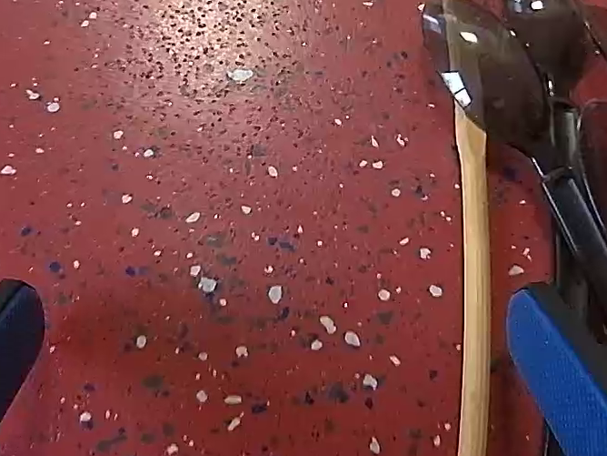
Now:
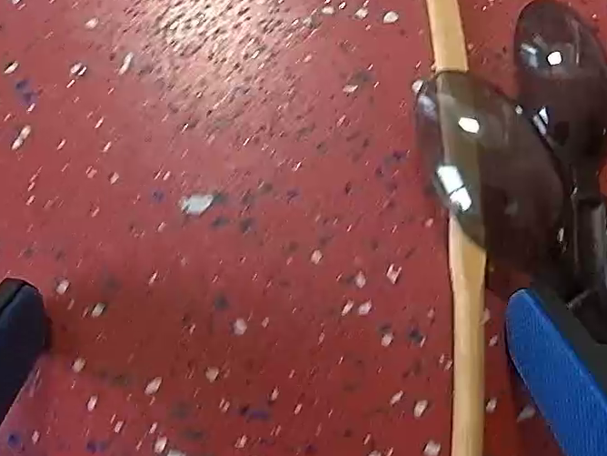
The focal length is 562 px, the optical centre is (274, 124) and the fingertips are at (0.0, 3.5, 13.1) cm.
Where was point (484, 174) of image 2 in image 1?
[483, 78]
